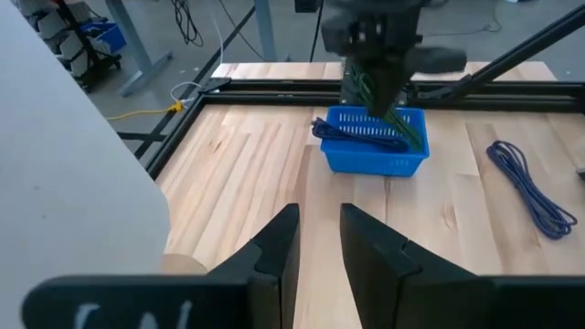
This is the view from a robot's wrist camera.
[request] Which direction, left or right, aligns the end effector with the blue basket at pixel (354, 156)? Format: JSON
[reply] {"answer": "right"}
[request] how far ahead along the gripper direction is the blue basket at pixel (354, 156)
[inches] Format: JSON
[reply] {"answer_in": 12.4}
